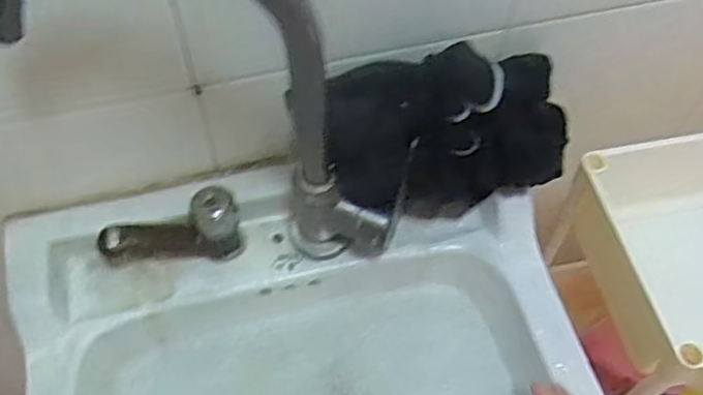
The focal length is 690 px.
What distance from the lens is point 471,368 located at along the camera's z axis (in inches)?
23.07

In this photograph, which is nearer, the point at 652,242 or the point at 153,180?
the point at 153,180

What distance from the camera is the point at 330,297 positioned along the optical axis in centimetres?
61.9

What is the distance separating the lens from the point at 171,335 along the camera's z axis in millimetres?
603

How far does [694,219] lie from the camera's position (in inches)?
33.32

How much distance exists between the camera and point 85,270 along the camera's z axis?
60.3cm

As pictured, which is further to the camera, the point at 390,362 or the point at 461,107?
the point at 390,362

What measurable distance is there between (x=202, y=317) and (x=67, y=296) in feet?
0.38

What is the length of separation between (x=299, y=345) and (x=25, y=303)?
22.9 centimetres

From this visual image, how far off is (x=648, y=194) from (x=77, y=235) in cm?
68.1

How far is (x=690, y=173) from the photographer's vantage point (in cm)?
84.5

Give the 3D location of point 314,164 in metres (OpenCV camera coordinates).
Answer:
(-0.027, -0.024, 0.504)

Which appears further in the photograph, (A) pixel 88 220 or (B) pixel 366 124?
(A) pixel 88 220

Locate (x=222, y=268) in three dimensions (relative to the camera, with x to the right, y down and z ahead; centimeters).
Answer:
(-11.2, 6.2, 60.2)

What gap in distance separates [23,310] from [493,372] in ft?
1.29

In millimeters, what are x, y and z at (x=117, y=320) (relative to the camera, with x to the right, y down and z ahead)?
(-197, 103, 581)

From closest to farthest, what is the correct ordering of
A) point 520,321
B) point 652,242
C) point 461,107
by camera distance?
1. point 461,107
2. point 520,321
3. point 652,242

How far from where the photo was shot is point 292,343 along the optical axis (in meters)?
0.61

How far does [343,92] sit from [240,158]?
0.400 feet

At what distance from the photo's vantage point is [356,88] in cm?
54.3

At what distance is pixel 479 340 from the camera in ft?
1.96

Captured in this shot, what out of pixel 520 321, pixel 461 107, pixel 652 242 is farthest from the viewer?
pixel 652 242

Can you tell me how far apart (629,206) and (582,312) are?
17.6 centimetres
